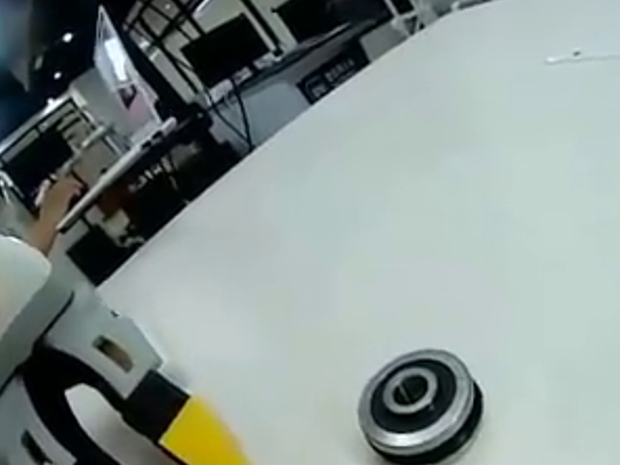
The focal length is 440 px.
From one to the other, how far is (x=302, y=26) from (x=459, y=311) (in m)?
3.494

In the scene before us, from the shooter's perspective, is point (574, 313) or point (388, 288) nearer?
point (574, 313)

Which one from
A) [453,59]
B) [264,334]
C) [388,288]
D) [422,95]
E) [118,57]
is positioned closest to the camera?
[388,288]

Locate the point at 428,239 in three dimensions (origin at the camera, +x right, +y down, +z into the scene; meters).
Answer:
(0.068, 0.002, 0.250)

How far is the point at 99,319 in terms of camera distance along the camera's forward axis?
0.167m

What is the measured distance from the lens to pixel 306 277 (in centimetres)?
28.6

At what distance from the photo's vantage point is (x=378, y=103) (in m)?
0.558

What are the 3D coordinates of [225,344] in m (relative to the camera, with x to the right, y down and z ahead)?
(-0.053, 0.070, 0.268)

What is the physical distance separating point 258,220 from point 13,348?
0.290 m

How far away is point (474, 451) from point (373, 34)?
241.1 centimetres

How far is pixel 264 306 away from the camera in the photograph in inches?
11.10

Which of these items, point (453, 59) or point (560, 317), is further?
point (453, 59)

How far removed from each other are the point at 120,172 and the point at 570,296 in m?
0.661

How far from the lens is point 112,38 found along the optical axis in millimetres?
671

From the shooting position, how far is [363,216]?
1.034ft

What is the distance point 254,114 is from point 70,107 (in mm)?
3833

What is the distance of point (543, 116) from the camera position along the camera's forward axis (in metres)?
0.302

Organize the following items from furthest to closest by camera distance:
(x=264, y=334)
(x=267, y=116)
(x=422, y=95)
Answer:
(x=267, y=116) → (x=422, y=95) → (x=264, y=334)

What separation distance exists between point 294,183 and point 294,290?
204mm

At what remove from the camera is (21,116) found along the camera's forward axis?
14.574 feet

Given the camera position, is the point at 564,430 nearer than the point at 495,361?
Yes

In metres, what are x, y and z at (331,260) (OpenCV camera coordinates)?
(0.014, 0.018, 0.286)

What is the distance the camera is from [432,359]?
0.149 m
